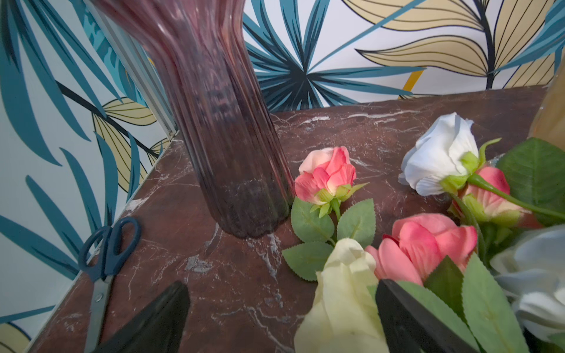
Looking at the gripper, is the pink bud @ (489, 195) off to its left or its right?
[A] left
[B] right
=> B
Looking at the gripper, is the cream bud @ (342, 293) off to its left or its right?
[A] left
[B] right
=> B
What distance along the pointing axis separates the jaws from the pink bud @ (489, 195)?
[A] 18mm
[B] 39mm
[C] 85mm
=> C
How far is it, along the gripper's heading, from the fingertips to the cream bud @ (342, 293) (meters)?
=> 0.013m.
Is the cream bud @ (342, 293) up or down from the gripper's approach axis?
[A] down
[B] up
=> A
